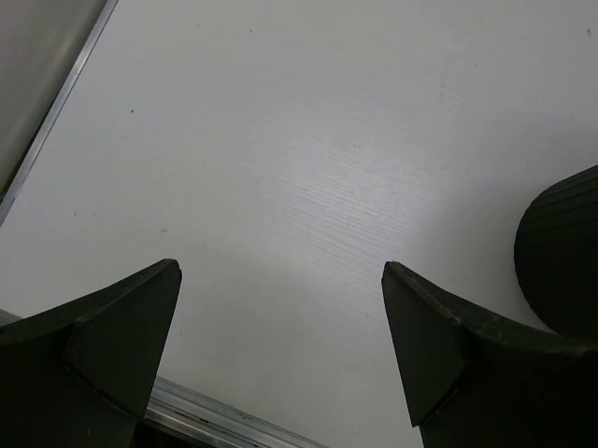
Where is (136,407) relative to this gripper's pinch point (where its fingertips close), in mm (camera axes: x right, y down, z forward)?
(-42, 38, -39)

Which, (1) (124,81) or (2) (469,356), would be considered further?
(1) (124,81)

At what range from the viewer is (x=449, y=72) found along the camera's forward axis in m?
0.41

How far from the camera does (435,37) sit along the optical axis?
41.0 centimetres

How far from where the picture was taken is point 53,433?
7.5 cm

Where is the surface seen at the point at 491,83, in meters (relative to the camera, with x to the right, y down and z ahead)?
(0.223, -0.161, 0.406)

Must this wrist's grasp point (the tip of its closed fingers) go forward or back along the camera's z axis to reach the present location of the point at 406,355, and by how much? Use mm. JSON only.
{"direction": "back", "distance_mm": 30}

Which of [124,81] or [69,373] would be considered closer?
[69,373]

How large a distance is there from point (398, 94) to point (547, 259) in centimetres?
22.1

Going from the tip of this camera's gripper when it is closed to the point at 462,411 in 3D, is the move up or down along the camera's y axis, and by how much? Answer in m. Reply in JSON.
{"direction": "down", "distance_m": 0.024}

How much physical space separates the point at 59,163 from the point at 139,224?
0.11 metres

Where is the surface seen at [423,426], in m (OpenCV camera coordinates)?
(0.038, 0.057, 0.104)

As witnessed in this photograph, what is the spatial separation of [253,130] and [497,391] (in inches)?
14.08

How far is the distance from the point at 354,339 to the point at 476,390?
30.5 cm

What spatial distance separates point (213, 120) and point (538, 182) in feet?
1.17

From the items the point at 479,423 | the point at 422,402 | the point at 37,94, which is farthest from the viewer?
the point at 37,94

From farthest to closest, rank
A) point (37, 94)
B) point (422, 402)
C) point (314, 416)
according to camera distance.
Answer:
1. point (37, 94)
2. point (314, 416)
3. point (422, 402)

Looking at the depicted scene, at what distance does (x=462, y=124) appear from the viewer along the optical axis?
39.8 cm

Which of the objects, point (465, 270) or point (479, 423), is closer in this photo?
point (479, 423)

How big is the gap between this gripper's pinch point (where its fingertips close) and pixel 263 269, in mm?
226

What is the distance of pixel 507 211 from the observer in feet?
1.27

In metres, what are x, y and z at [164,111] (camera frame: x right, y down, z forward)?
(-0.135, -0.124, 0.389)

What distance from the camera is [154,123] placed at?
387mm

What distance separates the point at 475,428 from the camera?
0.08m

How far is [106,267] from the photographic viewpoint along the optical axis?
1.209ft

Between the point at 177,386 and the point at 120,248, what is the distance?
0.15m

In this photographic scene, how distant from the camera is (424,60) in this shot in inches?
15.99
